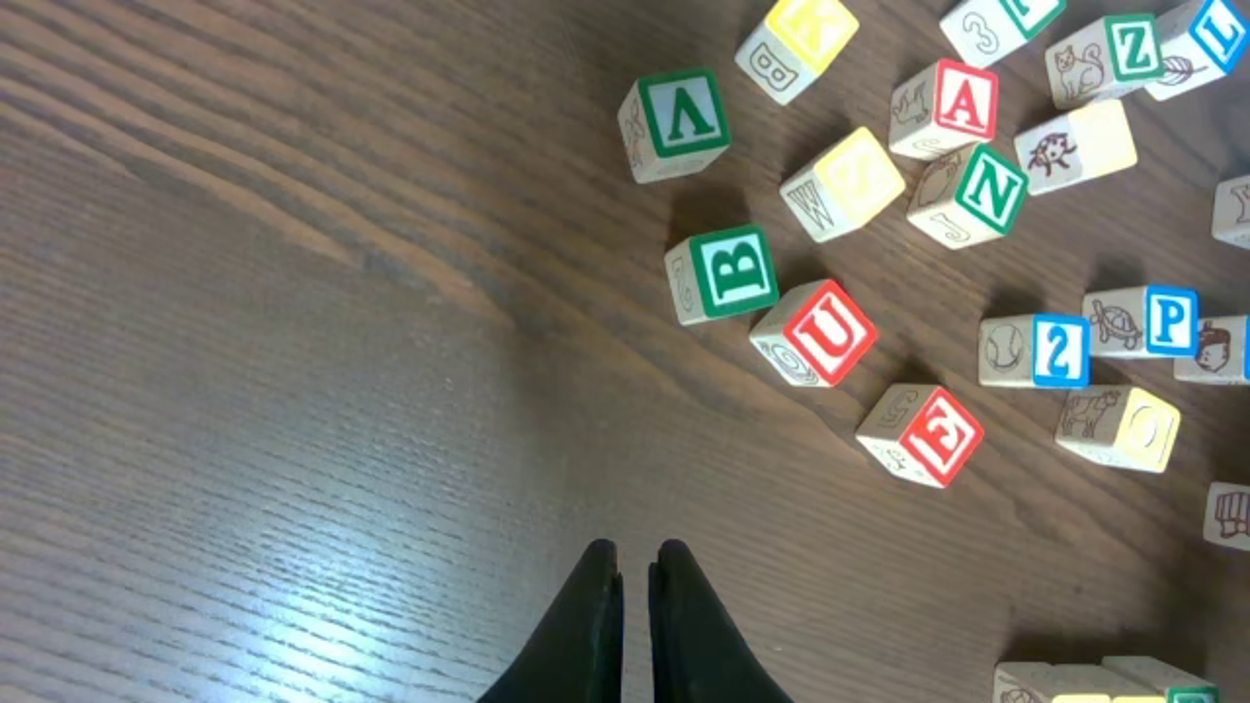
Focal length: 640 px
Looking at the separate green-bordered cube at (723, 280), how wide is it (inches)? About 1.5 in.
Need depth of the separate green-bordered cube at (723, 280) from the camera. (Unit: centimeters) About 22.9 cm.
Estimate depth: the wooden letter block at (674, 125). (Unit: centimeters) About 22.7 cm.
